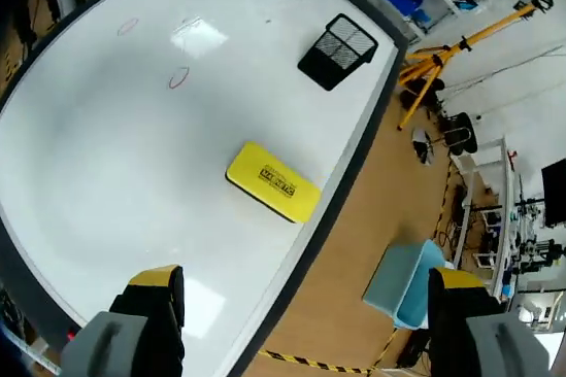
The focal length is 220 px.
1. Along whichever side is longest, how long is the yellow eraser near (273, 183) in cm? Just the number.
11.0
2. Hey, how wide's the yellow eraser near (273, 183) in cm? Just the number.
5.1
